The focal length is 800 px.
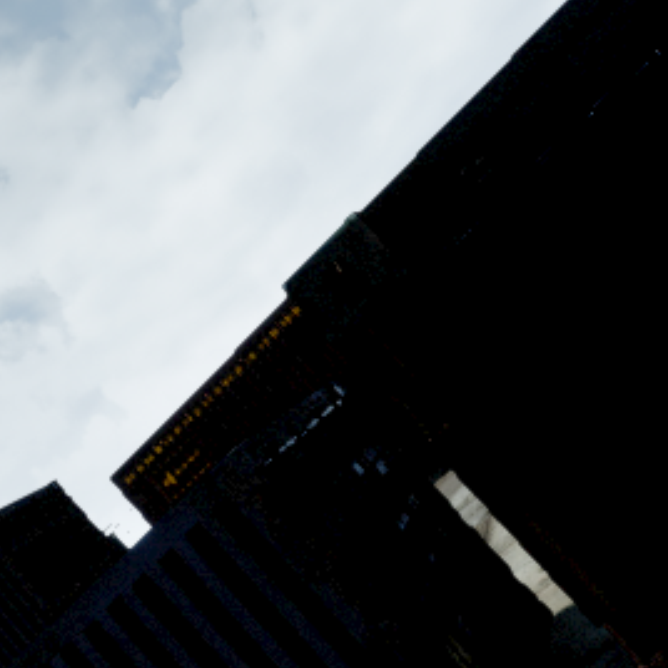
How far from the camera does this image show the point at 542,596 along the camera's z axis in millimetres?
7961

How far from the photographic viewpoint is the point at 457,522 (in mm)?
7434

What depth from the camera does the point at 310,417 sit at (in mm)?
6662

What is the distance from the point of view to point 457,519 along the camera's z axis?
7431mm

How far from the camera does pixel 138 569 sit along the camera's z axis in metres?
5.48

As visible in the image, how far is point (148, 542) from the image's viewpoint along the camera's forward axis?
5.44 metres

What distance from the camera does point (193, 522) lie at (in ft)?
17.5

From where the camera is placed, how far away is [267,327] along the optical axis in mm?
21624

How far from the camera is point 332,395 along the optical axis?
720 centimetres
